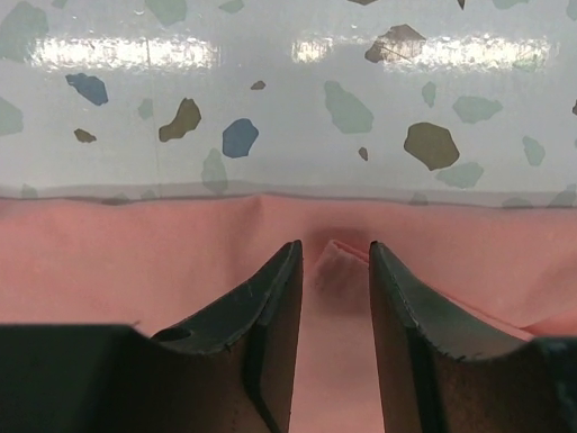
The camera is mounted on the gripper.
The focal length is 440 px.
Give me the range from the camera to the pink cloth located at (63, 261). Give it in cm.
About 16.2 centimeters from the camera.
Q: lateral offset of the pink cloth from the end effector's fingertips. Give it in cm.
About 10.0 centimeters to the left.
